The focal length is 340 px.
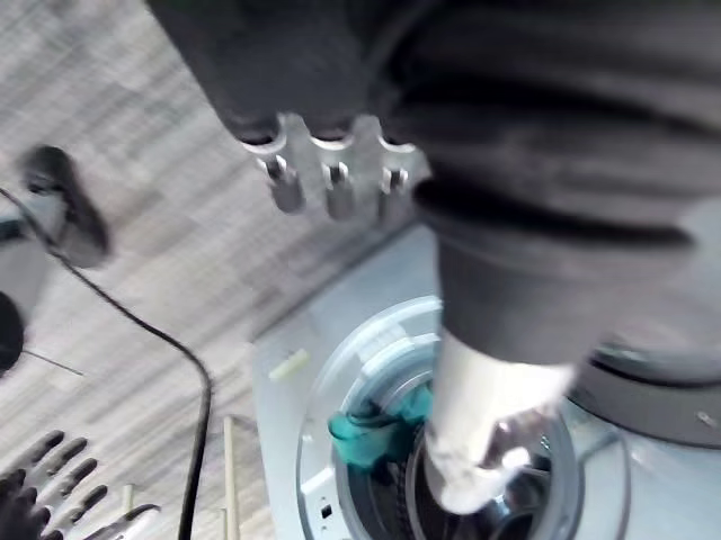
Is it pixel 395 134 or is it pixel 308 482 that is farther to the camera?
pixel 308 482

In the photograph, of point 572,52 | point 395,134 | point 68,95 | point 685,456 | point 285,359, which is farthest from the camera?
point 285,359

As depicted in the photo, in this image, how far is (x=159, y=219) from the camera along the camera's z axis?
57.9cm

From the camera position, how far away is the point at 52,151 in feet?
1.54

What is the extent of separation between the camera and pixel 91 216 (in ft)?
1.75

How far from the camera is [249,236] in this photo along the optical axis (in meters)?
0.65

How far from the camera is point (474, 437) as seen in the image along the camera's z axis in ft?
0.34

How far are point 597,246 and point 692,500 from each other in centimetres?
41.6

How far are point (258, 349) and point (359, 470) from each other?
14.15 inches

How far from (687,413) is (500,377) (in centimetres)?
33.6

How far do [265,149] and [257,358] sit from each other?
0.69m

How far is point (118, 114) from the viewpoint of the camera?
0.48 meters

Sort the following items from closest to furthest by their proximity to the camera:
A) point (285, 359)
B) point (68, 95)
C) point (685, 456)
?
point (685, 456), point (68, 95), point (285, 359)

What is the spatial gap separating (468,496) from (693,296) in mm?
224

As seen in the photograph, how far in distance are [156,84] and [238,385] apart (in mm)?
661

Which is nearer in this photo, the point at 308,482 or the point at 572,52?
the point at 572,52

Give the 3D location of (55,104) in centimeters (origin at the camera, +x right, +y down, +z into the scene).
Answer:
(-41.9, -23.7, 44.9)

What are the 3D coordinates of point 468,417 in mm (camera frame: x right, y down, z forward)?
(29, 40, 99)

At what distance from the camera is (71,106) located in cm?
45.7

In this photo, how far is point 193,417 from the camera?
2.844ft

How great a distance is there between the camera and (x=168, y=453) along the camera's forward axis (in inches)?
35.66

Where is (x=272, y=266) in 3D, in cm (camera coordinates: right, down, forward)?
(-20.1, -3.1, 70.1)

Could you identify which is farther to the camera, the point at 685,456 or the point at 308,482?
the point at 308,482
